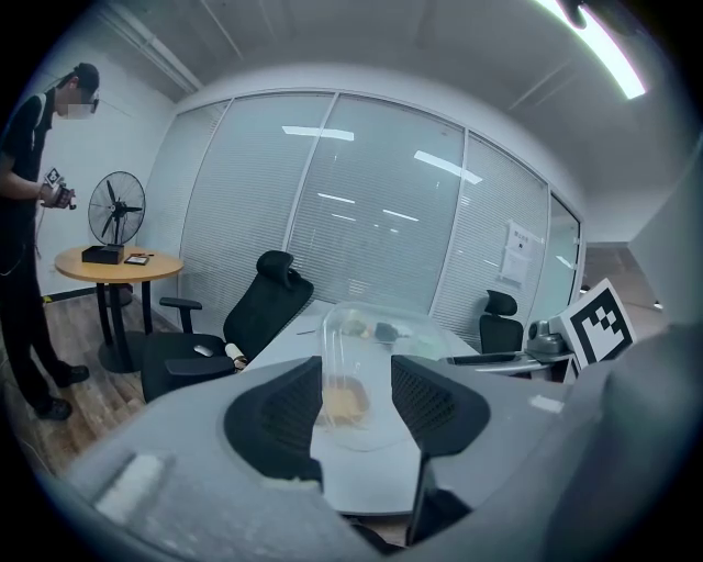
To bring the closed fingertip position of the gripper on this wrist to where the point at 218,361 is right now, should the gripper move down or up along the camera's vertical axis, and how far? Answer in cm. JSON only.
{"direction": "down", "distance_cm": 23.3}

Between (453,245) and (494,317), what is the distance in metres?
0.600

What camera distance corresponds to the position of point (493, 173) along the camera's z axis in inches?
38.36

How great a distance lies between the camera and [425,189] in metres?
0.997

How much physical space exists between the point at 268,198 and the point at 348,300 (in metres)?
0.891

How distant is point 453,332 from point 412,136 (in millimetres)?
1481

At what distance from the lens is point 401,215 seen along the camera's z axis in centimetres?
101.9

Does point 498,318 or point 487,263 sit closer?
point 498,318

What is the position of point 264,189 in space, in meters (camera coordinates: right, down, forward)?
(-0.621, -0.620, 0.996)

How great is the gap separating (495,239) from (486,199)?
1.060ft

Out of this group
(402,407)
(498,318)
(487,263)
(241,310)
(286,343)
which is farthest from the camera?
(487,263)

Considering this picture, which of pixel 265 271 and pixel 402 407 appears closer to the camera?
pixel 402 407

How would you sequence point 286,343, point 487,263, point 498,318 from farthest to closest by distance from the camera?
point 487,263, point 498,318, point 286,343

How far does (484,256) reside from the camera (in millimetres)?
1052

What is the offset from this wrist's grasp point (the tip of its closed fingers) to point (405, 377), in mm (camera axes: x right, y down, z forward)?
(19, -2, -33)

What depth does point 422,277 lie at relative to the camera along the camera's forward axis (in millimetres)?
1064

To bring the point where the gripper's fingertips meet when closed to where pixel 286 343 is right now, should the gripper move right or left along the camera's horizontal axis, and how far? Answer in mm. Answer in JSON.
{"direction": "left", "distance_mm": 230}

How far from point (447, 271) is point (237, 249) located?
1488mm

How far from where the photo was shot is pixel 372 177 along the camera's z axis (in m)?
0.990

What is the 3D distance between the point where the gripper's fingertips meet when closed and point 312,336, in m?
0.541

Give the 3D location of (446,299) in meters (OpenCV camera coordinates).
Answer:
(0.658, 0.150, 1.080)

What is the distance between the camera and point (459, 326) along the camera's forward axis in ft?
3.625

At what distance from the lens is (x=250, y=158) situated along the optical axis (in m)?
0.965

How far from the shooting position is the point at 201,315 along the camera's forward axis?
1107 millimetres

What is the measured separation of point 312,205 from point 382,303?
0.792m

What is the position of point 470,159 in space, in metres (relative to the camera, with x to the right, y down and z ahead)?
(0.909, -0.920, 0.963)
